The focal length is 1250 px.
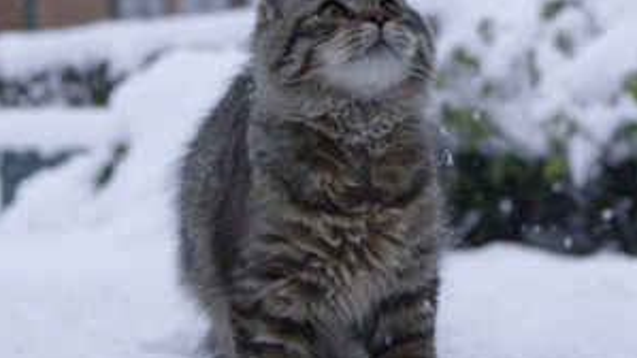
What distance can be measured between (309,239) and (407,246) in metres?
0.19

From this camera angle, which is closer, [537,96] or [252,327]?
[252,327]

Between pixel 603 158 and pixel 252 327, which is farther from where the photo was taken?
pixel 603 158

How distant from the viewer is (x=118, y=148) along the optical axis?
6.85 meters

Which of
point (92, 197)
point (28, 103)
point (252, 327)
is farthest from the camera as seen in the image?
point (28, 103)

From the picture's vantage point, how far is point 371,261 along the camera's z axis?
2244 millimetres

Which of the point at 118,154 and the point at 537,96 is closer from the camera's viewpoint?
the point at 537,96

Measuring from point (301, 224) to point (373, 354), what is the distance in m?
0.34

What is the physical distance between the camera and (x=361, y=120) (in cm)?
227

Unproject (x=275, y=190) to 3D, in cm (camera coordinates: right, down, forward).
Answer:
(-7, 2, 224)

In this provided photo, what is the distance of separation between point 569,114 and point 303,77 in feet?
9.31

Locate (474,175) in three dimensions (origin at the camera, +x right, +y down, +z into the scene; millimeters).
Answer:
(686, -13, 5488)

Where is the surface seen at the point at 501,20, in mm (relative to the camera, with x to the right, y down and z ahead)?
(807, -700, 5444)

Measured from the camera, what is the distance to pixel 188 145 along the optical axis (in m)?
3.07

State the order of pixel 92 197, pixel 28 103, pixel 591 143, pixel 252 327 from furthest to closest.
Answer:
pixel 28 103 → pixel 92 197 → pixel 591 143 → pixel 252 327

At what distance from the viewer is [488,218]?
556cm

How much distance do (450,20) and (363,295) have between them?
3.48 metres

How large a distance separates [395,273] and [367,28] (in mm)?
448

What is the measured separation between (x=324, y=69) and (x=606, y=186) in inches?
132

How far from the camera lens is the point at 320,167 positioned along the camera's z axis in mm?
2250

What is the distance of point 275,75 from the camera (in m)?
2.34

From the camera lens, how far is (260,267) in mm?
2229

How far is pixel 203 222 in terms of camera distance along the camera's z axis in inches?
104
